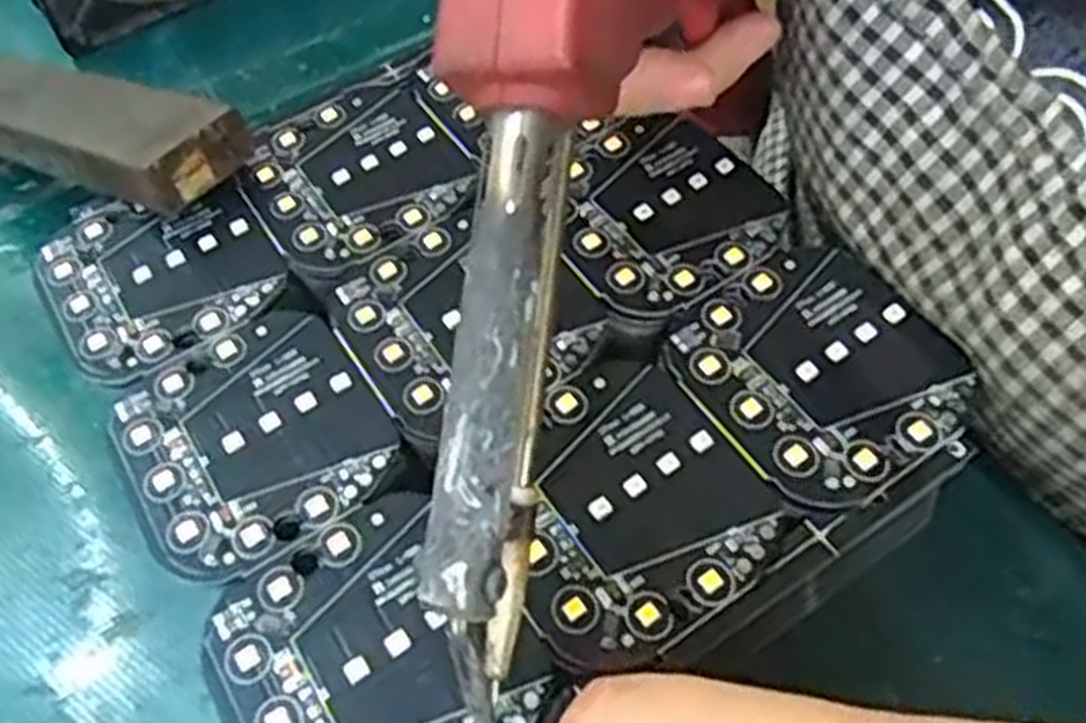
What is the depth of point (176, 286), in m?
0.242
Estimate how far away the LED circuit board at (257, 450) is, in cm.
21.2
